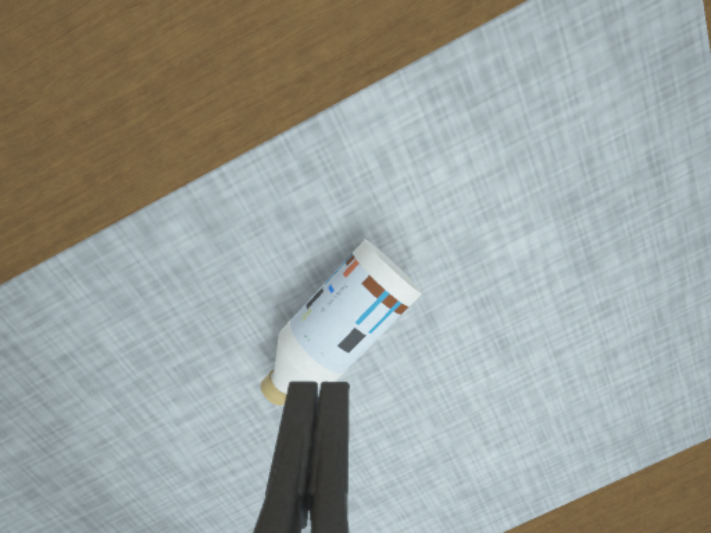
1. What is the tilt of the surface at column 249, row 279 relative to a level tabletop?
0°
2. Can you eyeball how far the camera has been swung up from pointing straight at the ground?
17°
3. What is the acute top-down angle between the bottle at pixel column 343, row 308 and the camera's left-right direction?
47°
